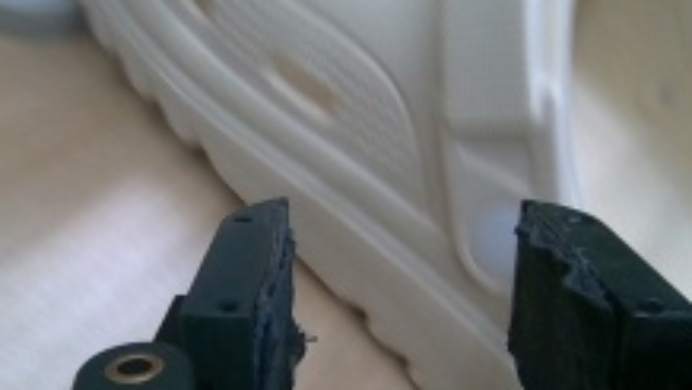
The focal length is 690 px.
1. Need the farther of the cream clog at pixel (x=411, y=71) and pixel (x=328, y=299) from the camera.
pixel (x=328, y=299)
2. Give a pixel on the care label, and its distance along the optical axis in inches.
care label not found
